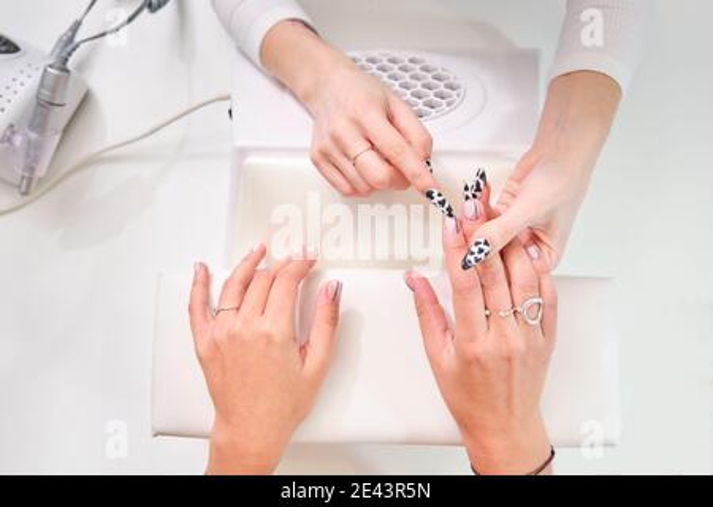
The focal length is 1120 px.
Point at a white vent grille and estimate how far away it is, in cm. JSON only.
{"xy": [414, 81], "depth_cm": 77.8}
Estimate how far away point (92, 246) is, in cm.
85.6
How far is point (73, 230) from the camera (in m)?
0.860
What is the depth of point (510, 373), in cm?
64.6
